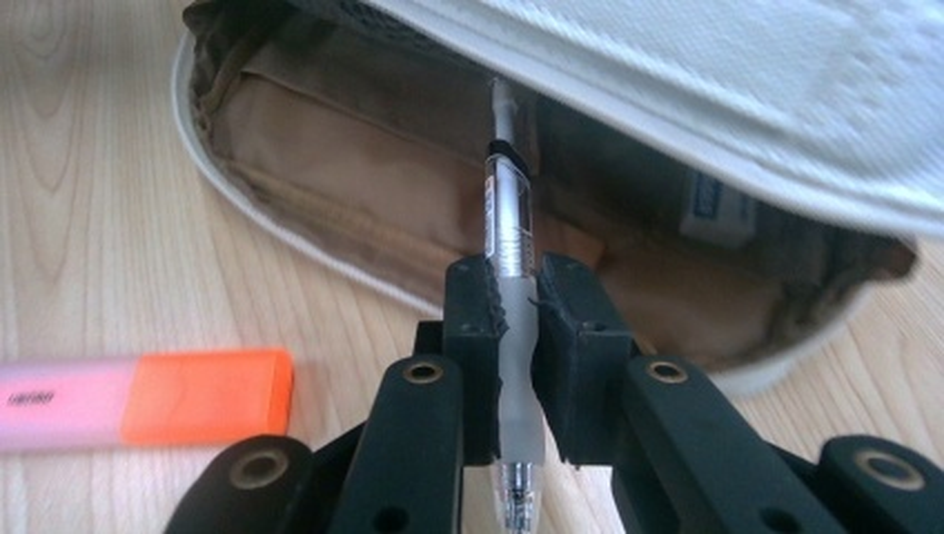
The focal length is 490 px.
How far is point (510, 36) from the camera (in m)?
0.093
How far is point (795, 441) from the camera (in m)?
0.125
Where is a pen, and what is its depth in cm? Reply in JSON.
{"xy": [508, 250], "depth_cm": 9.5}
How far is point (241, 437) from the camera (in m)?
0.122
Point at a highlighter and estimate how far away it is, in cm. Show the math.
Pixel: (181, 397)
Edges: (143, 356), (147, 443)
Apparent size = √((147 − 143)² + (443 − 356)²) = 87 px
Physical size ≈ 2.4 cm
Distance from the camera = focal length × physical size ÷ apparent size = 490 × 2.4 ÷ 87 = 13.5 cm
